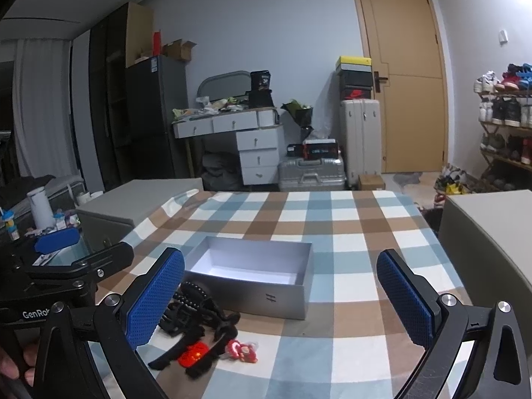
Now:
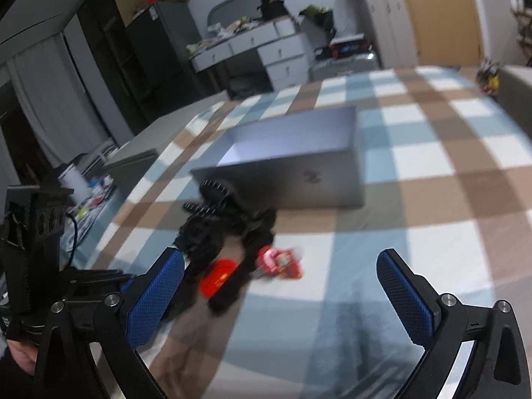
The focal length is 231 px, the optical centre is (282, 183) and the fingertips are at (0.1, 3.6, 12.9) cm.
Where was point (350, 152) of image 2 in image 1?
[300, 287]
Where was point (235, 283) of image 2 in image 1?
[208, 360]
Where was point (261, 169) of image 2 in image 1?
[233, 285]
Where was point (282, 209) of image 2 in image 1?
[244, 313]
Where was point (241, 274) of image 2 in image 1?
[213, 354]
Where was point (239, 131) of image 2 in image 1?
[214, 241]
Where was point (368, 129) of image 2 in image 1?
[318, 254]
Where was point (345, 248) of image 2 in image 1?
[288, 347]
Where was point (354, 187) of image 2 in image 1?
[300, 308]
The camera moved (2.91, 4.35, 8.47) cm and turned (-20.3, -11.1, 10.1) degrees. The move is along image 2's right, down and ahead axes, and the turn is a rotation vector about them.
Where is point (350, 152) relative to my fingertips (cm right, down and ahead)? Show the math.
Match in image 1: (300, 287)
Lens distortion: too large to triangulate
Depth by eye ≈ 17.1 cm
Right of the camera ≈ 5.2 cm
Down from the camera ≈ -2.3 cm
Offset = (right, down, depth) − fingertips = (5.2, -2.3, 17.1) − (0.1, 3.6, 12.9) = (5.1, -5.9, 4.2) cm
If I closed now, would that point be between the fingertips? no
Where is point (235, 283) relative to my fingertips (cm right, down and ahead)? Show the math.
Match in image 1: (208, 360)
Lens distortion: too large to triangulate
Depth by eye ≈ 17.1 cm
Right of the camera ≈ -3.7 cm
Down from the camera ≈ 8.1 cm
Offset = (right, down, depth) − fingertips = (-3.7, 8.1, 17.1) − (0.1, 3.6, 12.9) = (-3.8, 4.5, 4.2) cm
If I closed now, would that point be between the fingertips? no
